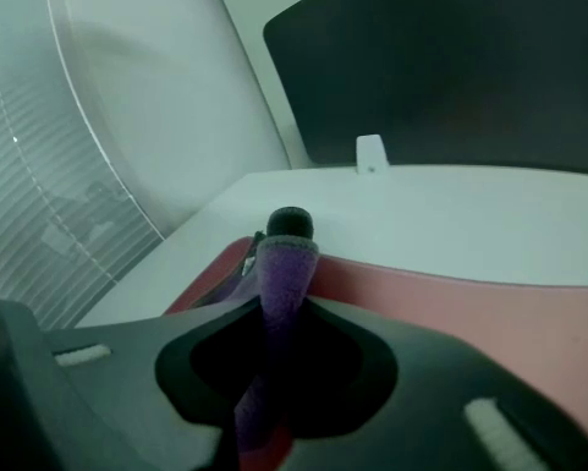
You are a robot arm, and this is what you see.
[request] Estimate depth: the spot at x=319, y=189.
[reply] 287 mm
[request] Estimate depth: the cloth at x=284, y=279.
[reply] 94 mm
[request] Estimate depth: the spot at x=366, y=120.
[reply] 210 mm
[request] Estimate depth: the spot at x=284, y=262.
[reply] 95 mm
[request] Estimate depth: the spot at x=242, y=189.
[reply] 411 mm
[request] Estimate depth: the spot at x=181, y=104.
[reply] 324 mm
